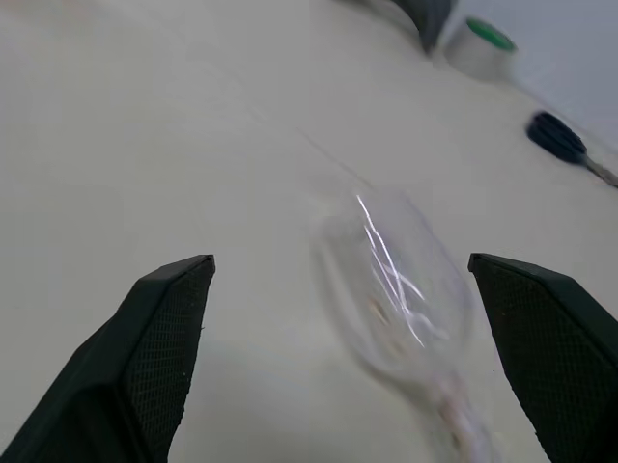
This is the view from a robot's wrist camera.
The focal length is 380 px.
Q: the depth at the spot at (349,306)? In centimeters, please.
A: 23.2
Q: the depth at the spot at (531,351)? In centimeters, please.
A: 7.6
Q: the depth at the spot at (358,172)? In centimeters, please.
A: 33.4
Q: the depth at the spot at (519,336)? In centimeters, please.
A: 8.1
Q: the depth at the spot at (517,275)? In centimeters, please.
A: 8.1
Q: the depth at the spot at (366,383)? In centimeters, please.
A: 19.9
